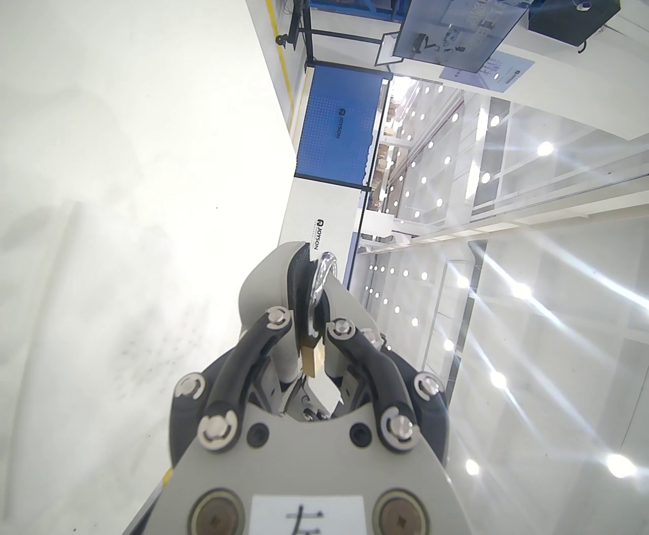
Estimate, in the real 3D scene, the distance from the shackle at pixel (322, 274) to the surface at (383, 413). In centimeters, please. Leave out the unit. 6.9
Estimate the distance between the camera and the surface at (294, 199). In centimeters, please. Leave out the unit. 289.9
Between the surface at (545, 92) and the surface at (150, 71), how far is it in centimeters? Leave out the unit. 341.1
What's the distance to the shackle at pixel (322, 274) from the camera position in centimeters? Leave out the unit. 12.1
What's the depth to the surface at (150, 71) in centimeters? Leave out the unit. 15.1
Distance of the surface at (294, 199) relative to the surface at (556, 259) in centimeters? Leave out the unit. 376.3
